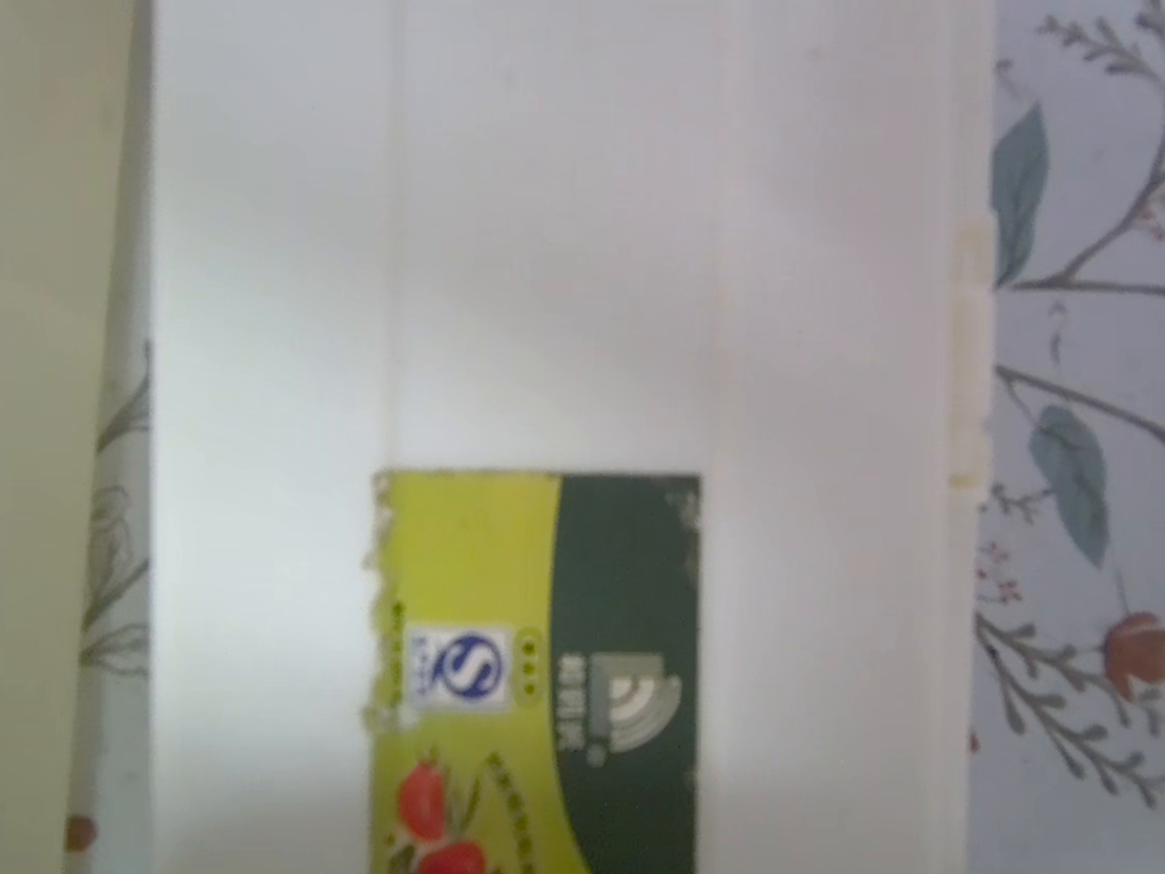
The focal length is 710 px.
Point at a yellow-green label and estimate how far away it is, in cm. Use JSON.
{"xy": [537, 604], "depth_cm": 6.1}
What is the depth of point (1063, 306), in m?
0.107
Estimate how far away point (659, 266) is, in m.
0.062
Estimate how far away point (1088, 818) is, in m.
0.108
